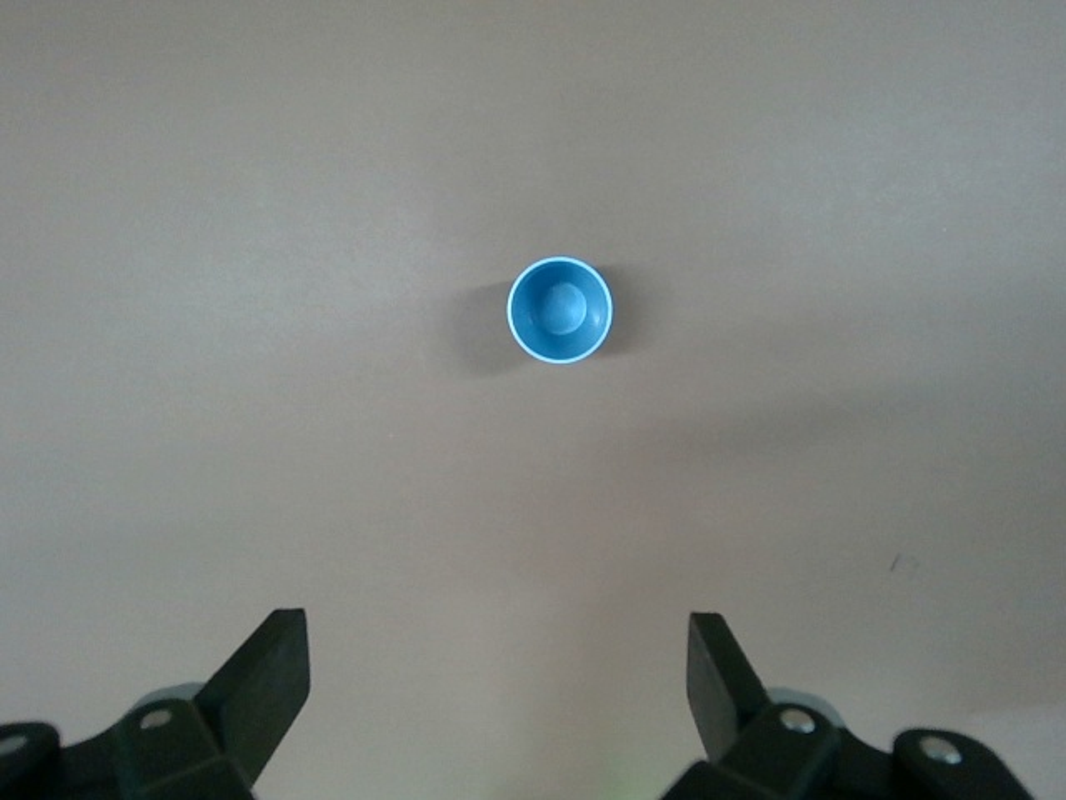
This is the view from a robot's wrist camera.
Determine whether the blue cup is wider than 20 cm.
Answer:
Nope.
